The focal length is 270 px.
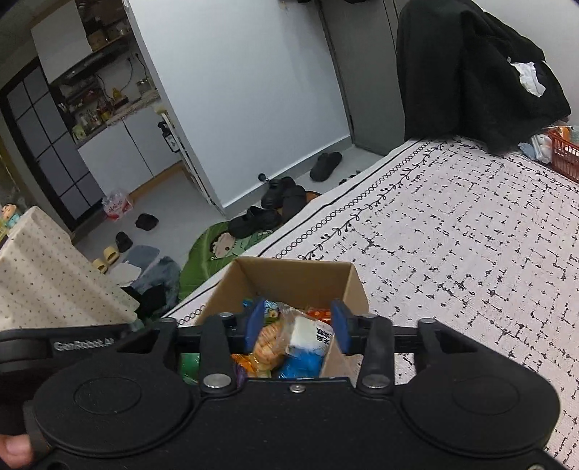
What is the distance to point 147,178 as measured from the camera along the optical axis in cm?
215.7

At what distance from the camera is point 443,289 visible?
301 millimetres

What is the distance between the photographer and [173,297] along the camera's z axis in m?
1.081

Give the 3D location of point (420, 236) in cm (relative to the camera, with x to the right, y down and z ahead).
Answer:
(18.3, -0.2, 37.2)

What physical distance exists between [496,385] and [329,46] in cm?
164.2

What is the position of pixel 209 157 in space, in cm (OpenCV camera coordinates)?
(-42.9, -39.1, 123.2)

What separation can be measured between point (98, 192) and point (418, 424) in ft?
10.299

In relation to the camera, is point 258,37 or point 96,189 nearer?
point 258,37

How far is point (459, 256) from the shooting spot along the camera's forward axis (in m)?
0.324

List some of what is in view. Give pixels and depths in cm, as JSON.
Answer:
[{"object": "white patterned cloth", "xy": [452, 253], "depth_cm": 33.2}, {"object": "orange packet", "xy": [318, 313], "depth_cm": 31.4}]

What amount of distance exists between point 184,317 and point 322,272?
0.250 metres

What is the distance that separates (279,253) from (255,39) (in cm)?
116.8

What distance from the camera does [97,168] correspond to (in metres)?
1.837

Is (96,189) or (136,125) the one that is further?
(96,189)

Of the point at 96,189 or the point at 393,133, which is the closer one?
the point at 393,133

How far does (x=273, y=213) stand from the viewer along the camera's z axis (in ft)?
4.074

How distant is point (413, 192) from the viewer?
44.8 cm

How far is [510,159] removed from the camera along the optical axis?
0.407 m
